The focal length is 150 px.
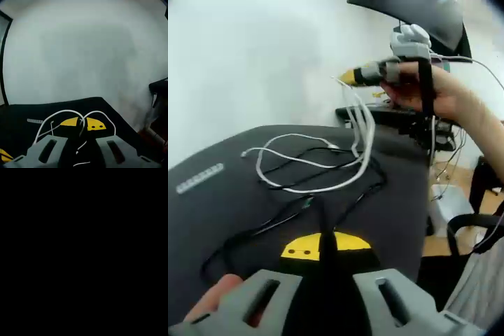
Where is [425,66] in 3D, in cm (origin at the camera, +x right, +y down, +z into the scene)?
(13.7, -14.9, 15.1)

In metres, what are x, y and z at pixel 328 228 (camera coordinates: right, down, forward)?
(-0.007, 0.057, 0.131)

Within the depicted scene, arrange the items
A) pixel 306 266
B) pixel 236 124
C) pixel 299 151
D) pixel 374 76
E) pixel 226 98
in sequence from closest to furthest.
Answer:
1. pixel 306 266
2. pixel 374 76
3. pixel 299 151
4. pixel 226 98
5. pixel 236 124

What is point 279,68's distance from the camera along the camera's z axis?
0.62 meters

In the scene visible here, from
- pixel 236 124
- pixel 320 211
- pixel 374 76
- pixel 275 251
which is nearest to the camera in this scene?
pixel 275 251

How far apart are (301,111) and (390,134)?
0.64 m

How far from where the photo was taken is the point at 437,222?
81.8 cm

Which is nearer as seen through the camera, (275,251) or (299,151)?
(275,251)

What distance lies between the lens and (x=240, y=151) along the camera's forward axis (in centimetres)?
33.8

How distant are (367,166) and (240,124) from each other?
0.60 m

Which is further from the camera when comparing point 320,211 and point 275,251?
point 320,211

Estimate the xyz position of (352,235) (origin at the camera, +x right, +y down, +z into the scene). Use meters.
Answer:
(0.015, 0.060, 0.124)

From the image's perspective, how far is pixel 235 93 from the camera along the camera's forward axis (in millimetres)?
473

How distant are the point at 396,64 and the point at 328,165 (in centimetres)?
20.2

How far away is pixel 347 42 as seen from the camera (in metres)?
1.04

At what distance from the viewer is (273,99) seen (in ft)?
2.17

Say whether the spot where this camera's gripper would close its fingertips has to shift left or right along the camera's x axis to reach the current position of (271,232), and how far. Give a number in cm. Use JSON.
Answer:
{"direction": "left", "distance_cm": 5.2}

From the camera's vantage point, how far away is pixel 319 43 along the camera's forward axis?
785mm

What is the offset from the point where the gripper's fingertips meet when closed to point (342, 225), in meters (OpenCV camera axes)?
(0.016, 0.004, 0.011)

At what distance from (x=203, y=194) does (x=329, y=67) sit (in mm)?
1140

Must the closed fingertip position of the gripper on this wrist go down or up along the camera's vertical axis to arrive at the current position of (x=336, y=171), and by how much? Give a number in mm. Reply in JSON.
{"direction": "up", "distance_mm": 44}

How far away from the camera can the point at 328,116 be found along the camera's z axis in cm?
109.9

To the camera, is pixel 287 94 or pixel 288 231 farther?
pixel 287 94

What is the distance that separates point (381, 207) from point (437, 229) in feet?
3.39

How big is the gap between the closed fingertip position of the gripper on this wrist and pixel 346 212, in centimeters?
3.3

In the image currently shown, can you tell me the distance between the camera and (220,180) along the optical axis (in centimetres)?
20.9

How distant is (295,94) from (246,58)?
0.38m
